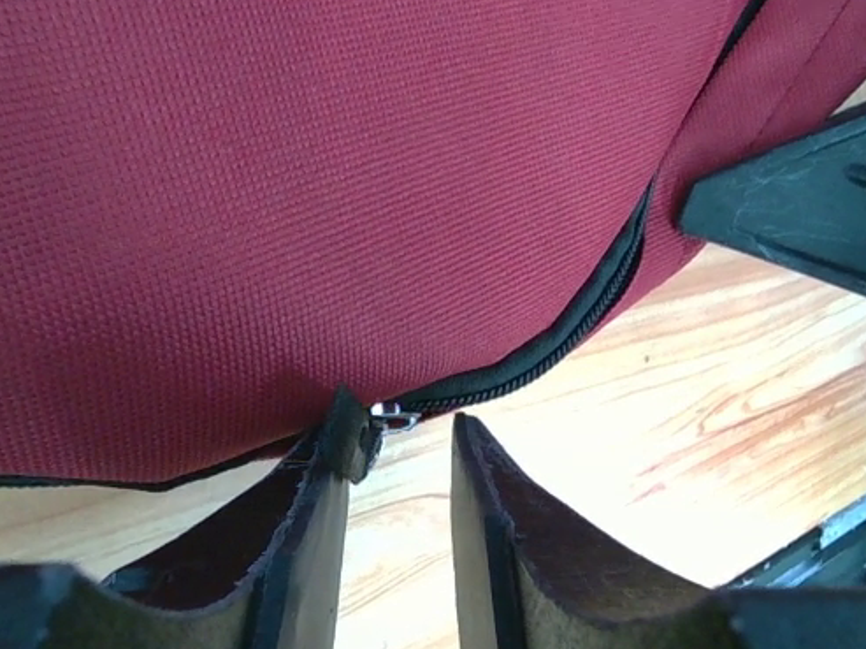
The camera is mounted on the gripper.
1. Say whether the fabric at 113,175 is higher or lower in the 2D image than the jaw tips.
higher
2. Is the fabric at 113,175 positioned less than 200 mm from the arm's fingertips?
yes
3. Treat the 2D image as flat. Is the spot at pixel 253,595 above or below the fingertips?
below
